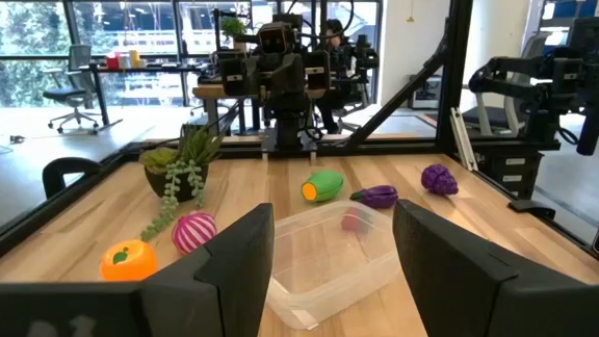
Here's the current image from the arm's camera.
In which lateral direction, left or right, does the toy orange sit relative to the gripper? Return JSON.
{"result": "left"}
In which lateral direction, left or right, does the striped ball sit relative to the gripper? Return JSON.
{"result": "left"}
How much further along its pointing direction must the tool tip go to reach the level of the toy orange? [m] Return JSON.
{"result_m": 0.182}
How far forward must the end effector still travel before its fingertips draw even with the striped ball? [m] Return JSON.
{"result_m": 0.249}
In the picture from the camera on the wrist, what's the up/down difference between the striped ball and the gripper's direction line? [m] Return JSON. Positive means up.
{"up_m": -0.164}
